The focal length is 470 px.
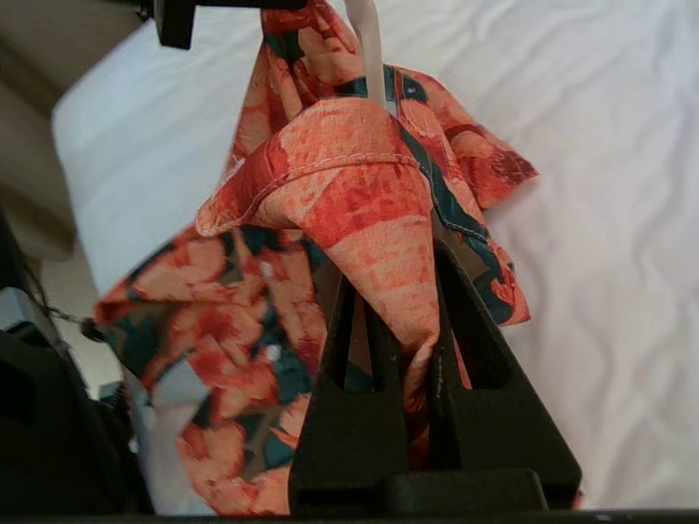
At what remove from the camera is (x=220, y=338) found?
1.380 ft

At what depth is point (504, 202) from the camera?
1.230ft

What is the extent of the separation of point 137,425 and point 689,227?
0.500 m

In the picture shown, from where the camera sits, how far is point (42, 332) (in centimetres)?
49.8

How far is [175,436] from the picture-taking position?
1.334 feet

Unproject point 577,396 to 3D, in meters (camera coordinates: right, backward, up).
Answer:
(0.149, -0.298, -0.088)

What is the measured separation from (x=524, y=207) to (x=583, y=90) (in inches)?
4.91

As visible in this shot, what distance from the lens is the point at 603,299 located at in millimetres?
317

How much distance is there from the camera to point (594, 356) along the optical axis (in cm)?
30.4

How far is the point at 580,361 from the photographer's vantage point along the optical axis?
306 millimetres

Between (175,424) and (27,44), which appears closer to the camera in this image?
(175,424)

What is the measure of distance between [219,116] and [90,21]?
86.6cm

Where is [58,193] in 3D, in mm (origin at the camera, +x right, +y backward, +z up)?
(-848, -1369, 198)

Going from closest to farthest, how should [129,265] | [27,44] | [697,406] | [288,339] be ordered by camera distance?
[697,406] < [288,339] < [129,265] < [27,44]

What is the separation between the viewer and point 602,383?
0.296 metres

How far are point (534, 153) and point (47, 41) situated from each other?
3.994 feet

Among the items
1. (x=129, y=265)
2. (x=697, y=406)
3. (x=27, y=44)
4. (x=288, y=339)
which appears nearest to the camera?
(x=697, y=406)

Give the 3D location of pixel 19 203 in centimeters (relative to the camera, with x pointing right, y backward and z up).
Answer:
(-93.0, -132.4, 16.5)

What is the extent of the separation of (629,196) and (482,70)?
0.191m

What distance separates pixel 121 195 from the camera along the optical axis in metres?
0.564

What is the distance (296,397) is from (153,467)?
0.166 m

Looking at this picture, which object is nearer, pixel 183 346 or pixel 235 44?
pixel 183 346
